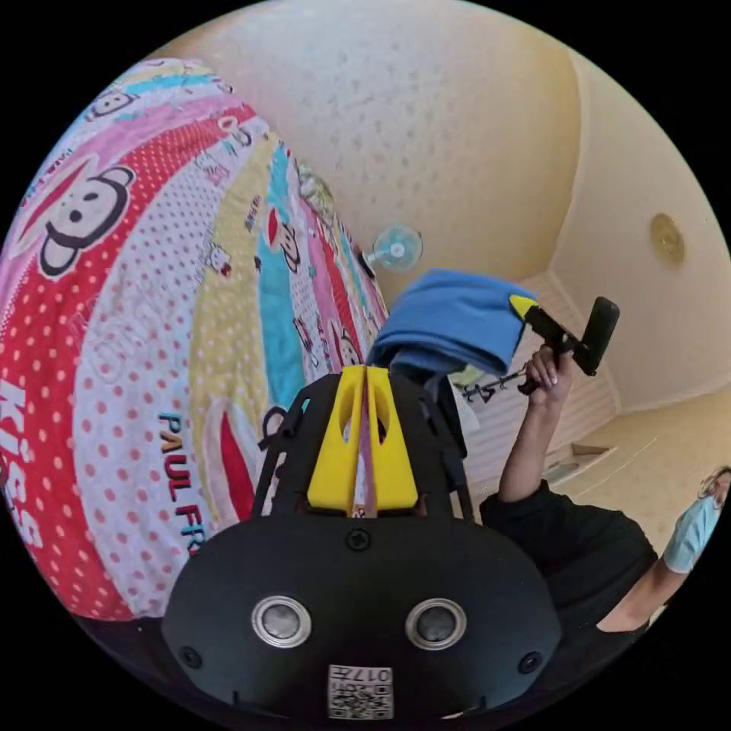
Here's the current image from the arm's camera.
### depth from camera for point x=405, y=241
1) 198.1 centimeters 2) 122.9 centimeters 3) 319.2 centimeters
2

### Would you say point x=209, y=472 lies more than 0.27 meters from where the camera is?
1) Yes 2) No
2

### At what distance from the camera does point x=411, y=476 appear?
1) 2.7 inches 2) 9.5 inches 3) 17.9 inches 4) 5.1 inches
1

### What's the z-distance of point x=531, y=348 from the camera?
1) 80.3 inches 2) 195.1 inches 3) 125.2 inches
1

